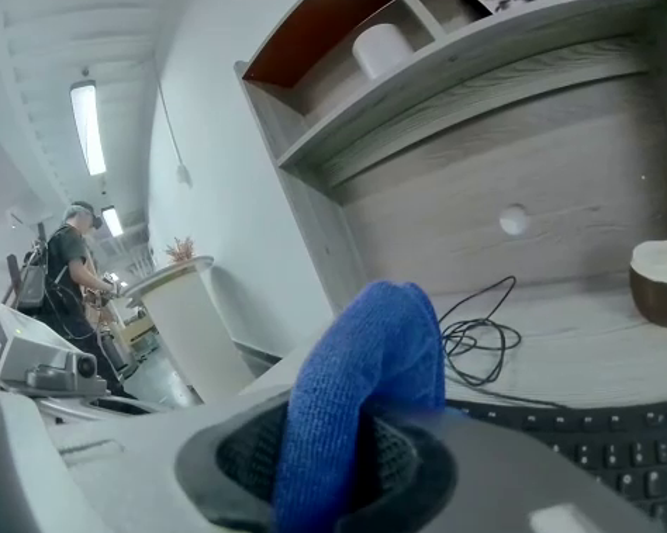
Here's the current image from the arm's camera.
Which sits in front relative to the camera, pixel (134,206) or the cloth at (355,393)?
the cloth at (355,393)

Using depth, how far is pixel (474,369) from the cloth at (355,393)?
19.6 cm

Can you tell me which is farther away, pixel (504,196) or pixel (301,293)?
pixel (301,293)

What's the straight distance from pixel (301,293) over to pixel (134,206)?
356.9 cm

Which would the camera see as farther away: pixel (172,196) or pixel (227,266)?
pixel (172,196)

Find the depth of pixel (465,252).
34.7 cm

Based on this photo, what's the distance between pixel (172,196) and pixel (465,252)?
193.8 cm

